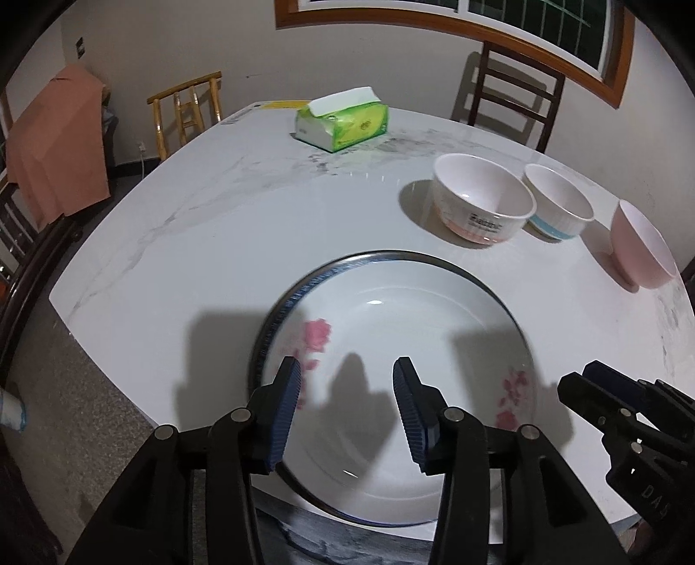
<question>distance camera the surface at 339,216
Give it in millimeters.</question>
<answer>284mm</answer>
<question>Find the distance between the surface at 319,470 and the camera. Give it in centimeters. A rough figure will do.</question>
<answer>13cm</answer>
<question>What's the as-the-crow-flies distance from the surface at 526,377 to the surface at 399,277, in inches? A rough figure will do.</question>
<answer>5in</answer>
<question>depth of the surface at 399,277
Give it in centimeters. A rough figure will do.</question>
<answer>19cm</answer>
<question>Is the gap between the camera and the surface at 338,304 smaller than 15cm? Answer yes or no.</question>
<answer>no</answer>
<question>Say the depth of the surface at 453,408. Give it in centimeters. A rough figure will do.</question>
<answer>8cm</answer>
